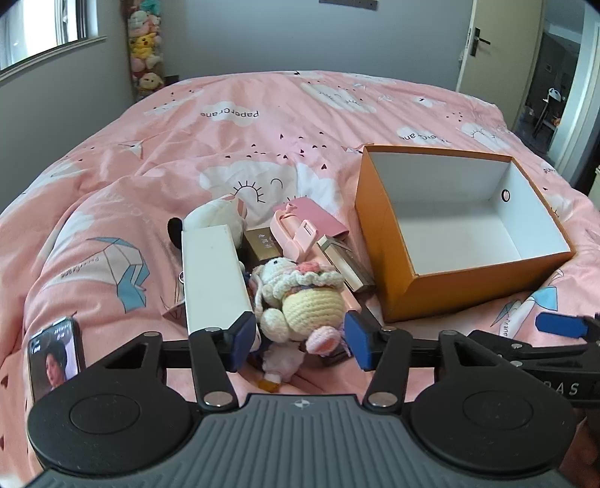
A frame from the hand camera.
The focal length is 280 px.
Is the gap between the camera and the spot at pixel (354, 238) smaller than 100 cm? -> yes
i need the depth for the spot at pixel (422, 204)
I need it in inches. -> 18.4 in
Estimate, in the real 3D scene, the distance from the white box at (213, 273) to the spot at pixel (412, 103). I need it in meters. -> 1.092 m
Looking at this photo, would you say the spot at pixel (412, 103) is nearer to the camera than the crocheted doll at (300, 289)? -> no
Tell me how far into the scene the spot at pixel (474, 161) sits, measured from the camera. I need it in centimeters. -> 39.3 cm
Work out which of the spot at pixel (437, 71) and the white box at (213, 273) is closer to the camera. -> the white box at (213, 273)
